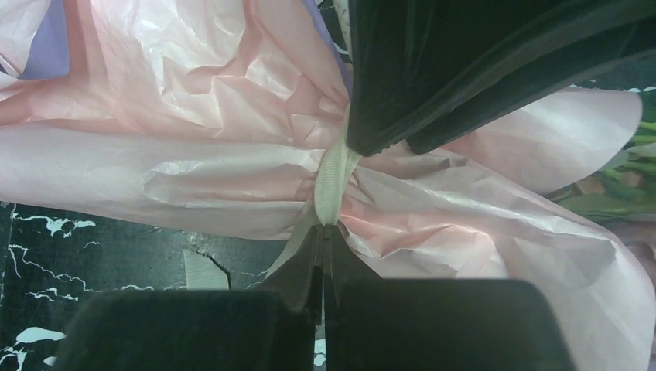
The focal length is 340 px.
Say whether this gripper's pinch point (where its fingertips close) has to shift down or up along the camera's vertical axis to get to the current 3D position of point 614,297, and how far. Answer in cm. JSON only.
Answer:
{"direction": "down", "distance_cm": 2.7}

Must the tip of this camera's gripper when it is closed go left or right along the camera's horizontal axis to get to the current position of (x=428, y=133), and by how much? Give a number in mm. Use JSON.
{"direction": "right", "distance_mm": 44}

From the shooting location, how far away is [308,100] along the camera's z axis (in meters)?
0.175

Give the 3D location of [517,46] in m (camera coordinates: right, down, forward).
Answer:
(0.042, -0.032, 0.074)

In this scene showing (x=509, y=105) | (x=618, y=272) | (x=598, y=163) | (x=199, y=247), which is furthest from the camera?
(x=199, y=247)

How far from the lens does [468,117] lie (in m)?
0.127

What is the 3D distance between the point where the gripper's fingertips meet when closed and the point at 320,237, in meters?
0.027

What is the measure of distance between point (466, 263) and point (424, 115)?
9.1 centimetres

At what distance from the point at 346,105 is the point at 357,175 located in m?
0.040

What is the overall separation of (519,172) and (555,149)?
0.065 feet

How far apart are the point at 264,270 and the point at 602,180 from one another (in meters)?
0.230

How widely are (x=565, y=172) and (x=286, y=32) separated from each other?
158mm

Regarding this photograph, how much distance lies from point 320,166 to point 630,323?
144mm

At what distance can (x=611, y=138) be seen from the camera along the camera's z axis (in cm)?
16.3

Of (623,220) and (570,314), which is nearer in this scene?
(570,314)

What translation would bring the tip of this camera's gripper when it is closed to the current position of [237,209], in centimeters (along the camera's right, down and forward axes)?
(-4.0, -1.0, 0.5)

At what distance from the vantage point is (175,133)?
0.173 m

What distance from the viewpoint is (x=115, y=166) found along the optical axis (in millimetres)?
147

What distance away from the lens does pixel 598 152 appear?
164mm

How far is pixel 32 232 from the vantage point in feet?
0.632

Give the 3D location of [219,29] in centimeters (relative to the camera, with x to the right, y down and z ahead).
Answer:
(-5.4, -7.9, 16.5)

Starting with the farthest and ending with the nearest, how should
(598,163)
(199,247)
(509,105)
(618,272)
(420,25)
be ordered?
(199,247)
(598,163)
(618,272)
(509,105)
(420,25)

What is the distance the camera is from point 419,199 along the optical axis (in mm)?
151

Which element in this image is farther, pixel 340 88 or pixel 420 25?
pixel 340 88

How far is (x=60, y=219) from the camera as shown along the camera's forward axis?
0.195m

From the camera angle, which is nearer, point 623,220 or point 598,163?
point 598,163

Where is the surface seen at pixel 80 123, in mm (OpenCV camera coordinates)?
(-130, -34, 173)
